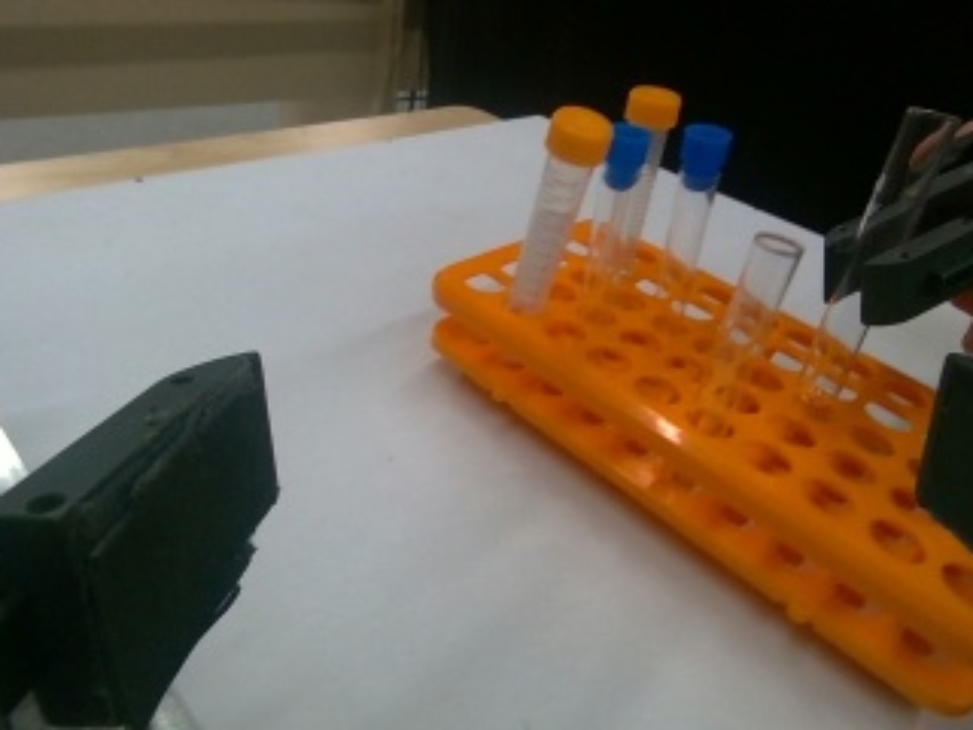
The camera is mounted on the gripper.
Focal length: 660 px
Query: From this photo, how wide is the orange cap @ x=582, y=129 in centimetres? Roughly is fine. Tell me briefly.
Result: 2 centimeters, roughly.
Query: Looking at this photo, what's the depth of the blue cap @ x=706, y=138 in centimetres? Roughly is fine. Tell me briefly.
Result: Approximately 23 centimeters.
